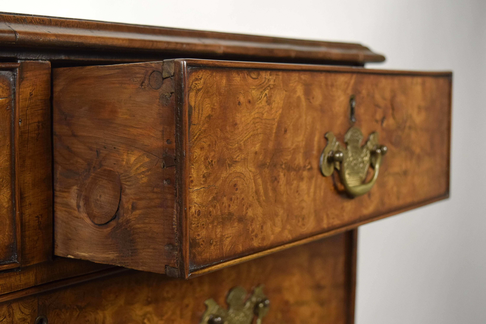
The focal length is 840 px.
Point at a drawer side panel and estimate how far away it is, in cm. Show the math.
Pixel: (115, 165)
Edges: (110, 66), (121, 264)
Apparent span = √((121 − 110)² + (264 − 66)²) = 198 px
Physical span ≈ 16.9 cm
Depth = focal length × physical span ÷ apparent span = 840 × 16.9 ÷ 198 = 71.7 cm
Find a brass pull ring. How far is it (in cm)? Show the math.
Pixel: (353, 160)
Edges: (326, 133), (374, 183)
Apparent span = √((374 − 326)² + (183 − 133)²) = 69 px
Physical span ≈ 7.2 cm
Depth = focal length × physical span ÷ apparent span = 840 × 7.2 ÷ 69 = 87.7 cm
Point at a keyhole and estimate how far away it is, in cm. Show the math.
Pixel: (352, 109)
Edges: (352, 94), (352, 122)
Apparent span = 122 − 94 = 28 px
Physical span ≈ 2.9 cm
Depth = focal length × physical span ÷ apparent span = 840 × 2.9 ÷ 28 = 87.0 cm
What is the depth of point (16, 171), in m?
0.718
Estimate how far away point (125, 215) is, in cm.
71.2
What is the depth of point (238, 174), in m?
0.736
